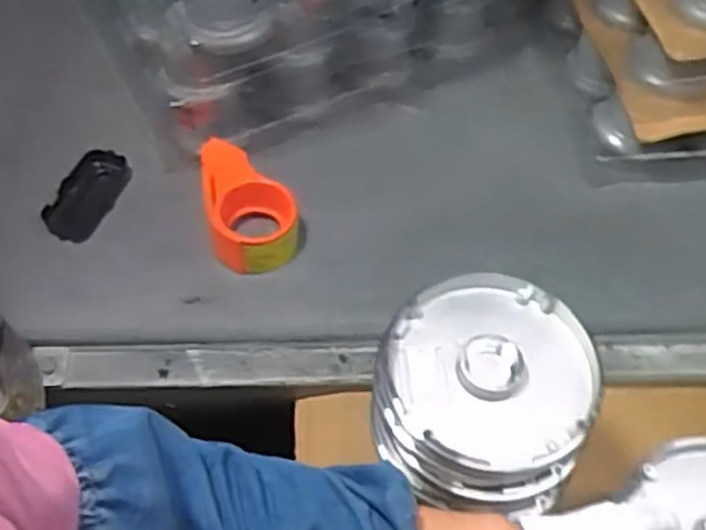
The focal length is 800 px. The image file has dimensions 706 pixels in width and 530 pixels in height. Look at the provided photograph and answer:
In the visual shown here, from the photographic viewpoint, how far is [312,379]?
73.6cm

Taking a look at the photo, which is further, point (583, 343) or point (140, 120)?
point (140, 120)

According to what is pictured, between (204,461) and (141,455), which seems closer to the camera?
(141,455)

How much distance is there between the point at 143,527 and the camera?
367mm

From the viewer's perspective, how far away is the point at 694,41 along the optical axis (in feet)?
2.446

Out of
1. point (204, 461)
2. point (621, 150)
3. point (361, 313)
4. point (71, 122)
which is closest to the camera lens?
point (204, 461)

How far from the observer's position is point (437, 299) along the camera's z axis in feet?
1.856

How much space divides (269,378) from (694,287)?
0.425m

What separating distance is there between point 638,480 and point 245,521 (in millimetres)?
283

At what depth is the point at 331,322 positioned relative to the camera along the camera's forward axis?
0.773 meters

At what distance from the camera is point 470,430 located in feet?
1.756

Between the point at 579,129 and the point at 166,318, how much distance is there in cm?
48.4

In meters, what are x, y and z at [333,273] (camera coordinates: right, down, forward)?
(-0.020, 0.009, 0.797)

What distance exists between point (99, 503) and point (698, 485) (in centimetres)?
40.4

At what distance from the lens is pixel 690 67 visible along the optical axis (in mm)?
792

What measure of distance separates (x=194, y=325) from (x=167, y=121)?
9.50 inches

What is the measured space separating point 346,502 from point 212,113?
517 mm

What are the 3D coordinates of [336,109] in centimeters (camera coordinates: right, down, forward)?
(-2.0, -17.8, 91.4)

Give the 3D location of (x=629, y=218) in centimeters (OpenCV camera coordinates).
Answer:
(28.7, -4.9, 84.7)

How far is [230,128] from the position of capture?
2.797 feet

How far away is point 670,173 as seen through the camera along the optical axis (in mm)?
869

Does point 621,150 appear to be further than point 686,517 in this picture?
Yes

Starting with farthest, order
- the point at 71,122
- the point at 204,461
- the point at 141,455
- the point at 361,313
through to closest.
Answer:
the point at 71,122, the point at 361,313, the point at 204,461, the point at 141,455
